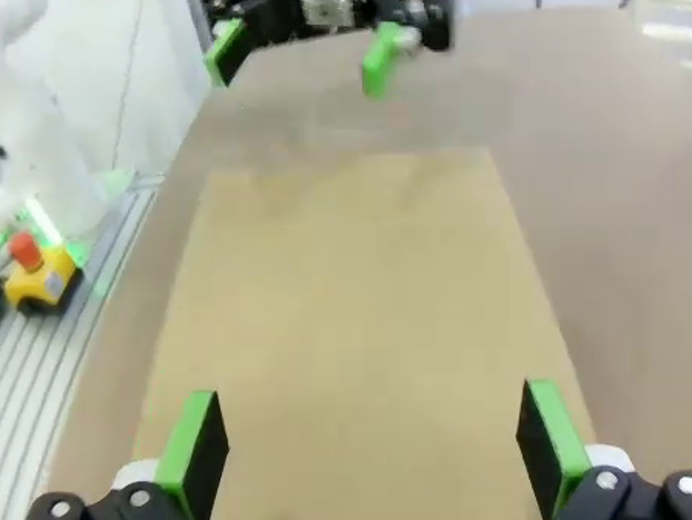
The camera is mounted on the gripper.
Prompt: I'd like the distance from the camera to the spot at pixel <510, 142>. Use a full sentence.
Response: Seen from the camera, the spot at pixel <510, 142> lies at a depth of 490 mm.

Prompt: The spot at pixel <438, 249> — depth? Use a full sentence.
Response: The distance between the camera and the spot at pixel <438, 249> comes out to 278 mm.

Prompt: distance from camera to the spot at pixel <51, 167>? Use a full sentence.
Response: Seen from the camera, the spot at pixel <51, 167> lies at a depth of 671 mm.

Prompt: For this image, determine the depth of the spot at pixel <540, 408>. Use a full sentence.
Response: The distance between the lens and the spot at pixel <540, 408> is 134 mm.

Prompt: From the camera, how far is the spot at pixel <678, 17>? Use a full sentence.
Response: Judging by eye, the spot at pixel <678, 17> is 2354 mm from the camera.

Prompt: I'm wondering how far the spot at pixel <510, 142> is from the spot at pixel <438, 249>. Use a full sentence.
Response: Taking depth into account, the spot at pixel <438, 249> and the spot at pixel <510, 142> are 257 mm apart.

